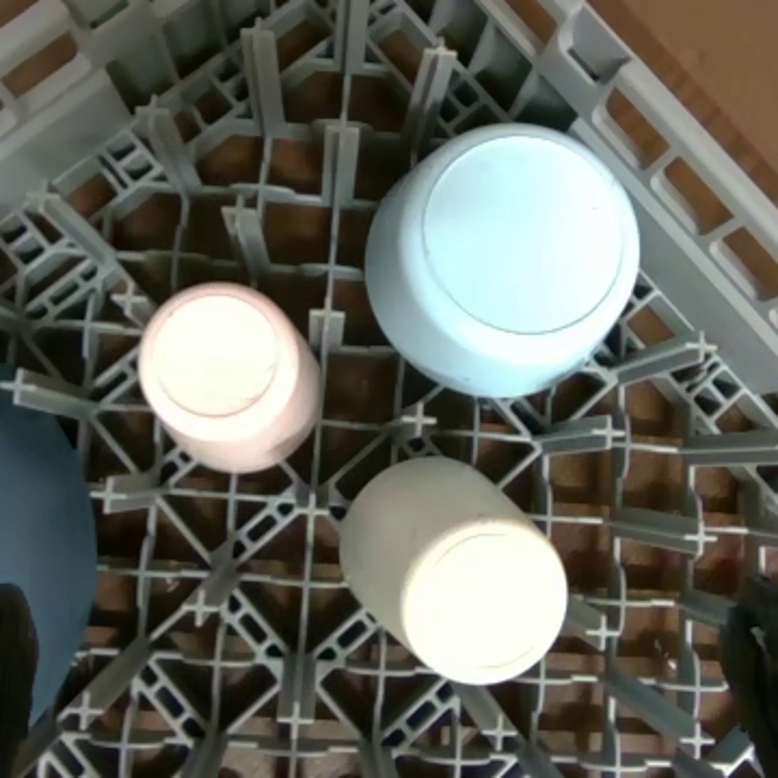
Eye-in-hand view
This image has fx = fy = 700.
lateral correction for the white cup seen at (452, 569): right
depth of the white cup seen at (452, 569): 8.9 in
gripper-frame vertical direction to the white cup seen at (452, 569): down
